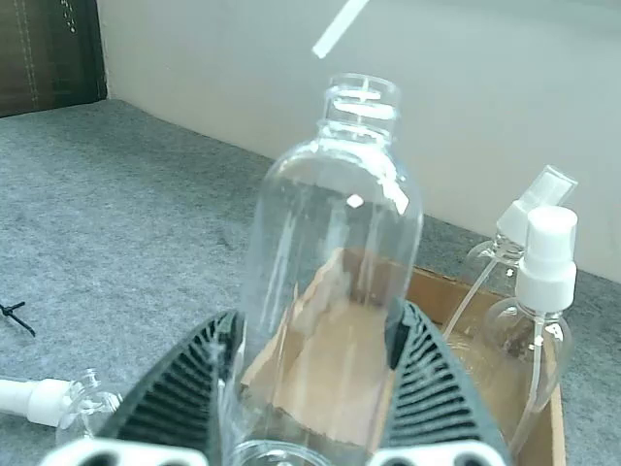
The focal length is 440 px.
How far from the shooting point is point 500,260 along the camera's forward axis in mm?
249

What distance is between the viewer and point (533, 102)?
0.402 meters

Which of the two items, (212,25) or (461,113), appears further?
(212,25)

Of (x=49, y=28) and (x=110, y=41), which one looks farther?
(x=110, y=41)

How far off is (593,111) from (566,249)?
0.271 meters

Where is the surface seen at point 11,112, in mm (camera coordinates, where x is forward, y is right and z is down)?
(611, -435, -170)

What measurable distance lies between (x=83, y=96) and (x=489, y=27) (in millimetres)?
594

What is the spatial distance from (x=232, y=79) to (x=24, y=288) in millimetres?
363

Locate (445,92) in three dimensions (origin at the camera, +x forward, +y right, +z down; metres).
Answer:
(0.439, 0.125, -0.141)

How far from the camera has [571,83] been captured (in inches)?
15.00

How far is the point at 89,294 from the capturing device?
1.047 ft

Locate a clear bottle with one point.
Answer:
[336, 244]

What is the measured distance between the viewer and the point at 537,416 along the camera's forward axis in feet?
0.724

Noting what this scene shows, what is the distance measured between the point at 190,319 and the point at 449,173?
1.002 ft

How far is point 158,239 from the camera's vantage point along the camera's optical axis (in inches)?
15.38

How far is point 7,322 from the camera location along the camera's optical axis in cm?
28.8

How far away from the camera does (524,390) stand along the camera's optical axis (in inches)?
8.38

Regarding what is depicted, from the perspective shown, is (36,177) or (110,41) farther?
(110,41)
